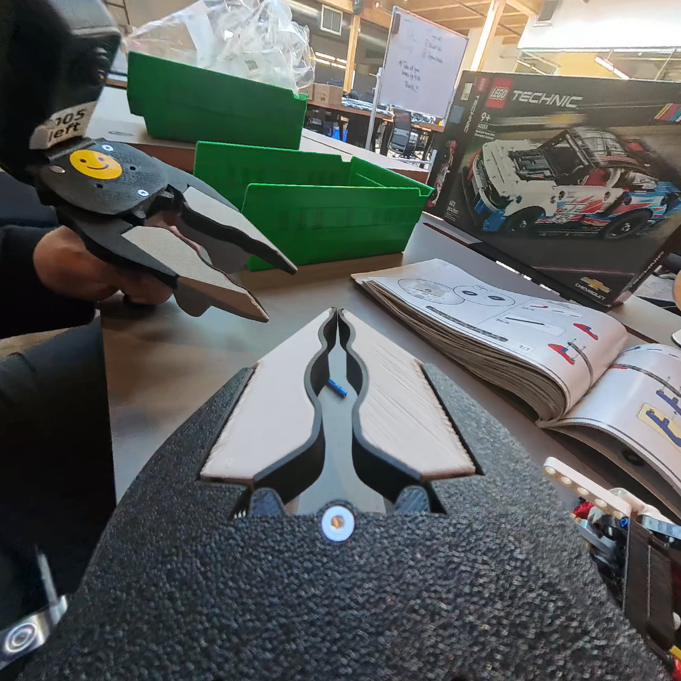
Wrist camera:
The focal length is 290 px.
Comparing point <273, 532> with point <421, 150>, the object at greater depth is point <421, 150>.
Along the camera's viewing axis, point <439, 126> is 354.7 centimetres out.
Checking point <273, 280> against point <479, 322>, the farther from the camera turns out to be point <273, 280>.
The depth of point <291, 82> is 50.6 centimetres.
